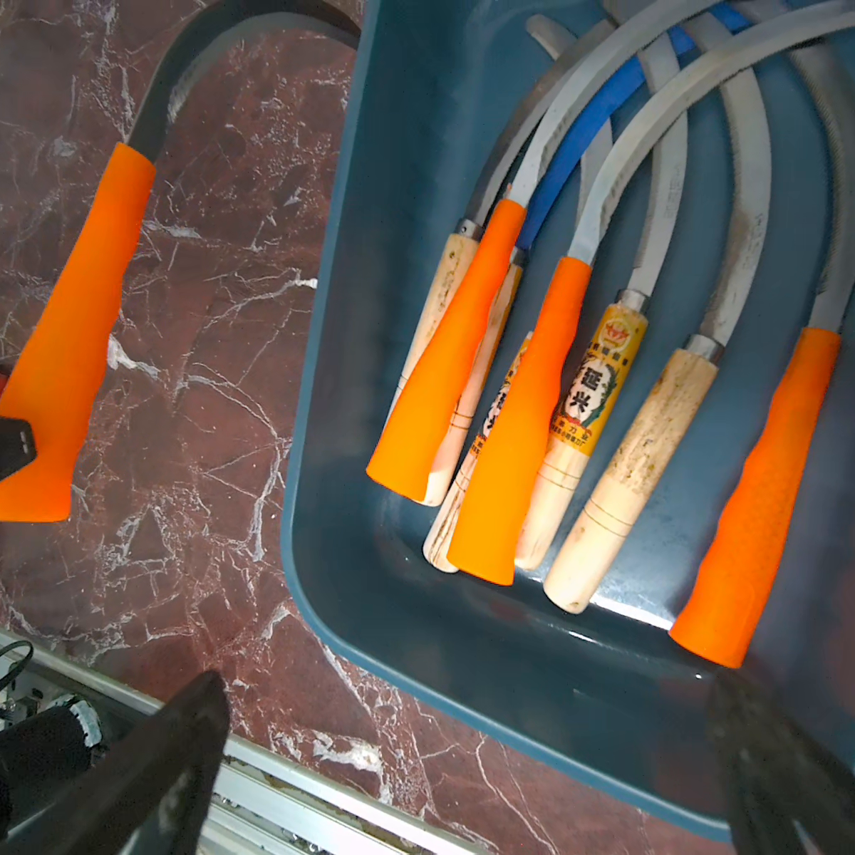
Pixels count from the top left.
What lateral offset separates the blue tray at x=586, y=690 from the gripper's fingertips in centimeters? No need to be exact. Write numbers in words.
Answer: Right: six centimetres
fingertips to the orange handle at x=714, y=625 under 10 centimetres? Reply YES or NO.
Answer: NO
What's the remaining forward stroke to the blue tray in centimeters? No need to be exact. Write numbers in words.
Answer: Nine centimetres
